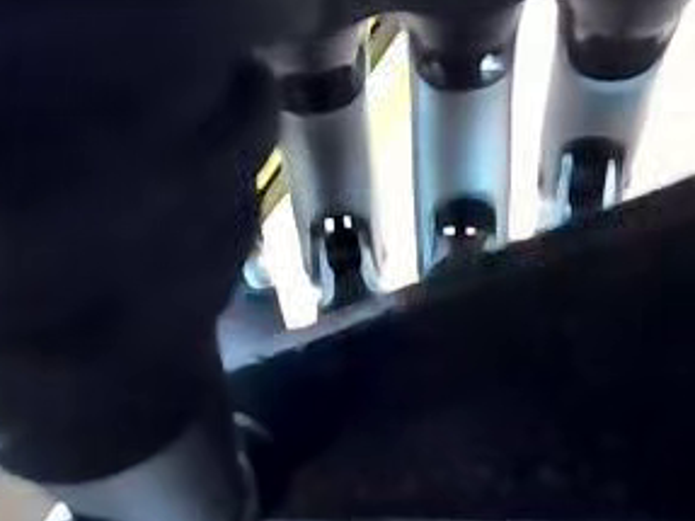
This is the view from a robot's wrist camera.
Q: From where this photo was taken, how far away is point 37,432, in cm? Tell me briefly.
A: Relative to the camera, point 37,432 sits at a depth of 7.4 cm.
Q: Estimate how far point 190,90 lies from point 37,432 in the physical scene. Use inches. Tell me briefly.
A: Point 37,432 and point 190,90 sit about 1.5 in from each other.
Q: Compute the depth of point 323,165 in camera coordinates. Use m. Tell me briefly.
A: Point 323,165 is at a depth of 0.137 m.
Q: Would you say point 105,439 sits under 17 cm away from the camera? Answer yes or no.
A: yes
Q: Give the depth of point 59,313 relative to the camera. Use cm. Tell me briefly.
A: Measured from the camera, point 59,313 is 6.7 cm away.
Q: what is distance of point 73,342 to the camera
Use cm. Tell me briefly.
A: Along the camera's viewing axis, point 73,342 is 6.9 cm out.
